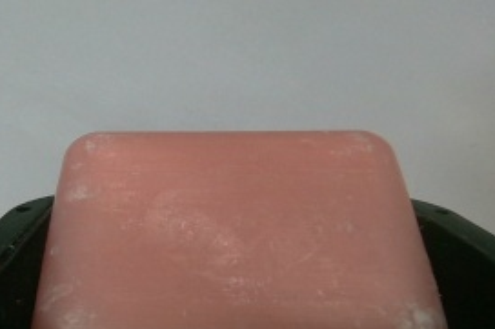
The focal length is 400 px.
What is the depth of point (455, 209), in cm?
14.3
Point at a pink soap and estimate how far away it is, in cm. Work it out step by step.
Position in the image: (237, 269)
Endpoints: (45, 258), (424, 254)
Size in pixels = √((424 - 45)² + (258 - 254)²) = 379 px
Real size ≈ 6.9 cm
Distance = focal length × real size / size in pixels = 400 × 6.9 / 379 = 7.3 cm
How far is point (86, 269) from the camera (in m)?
0.07
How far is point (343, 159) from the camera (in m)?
0.08
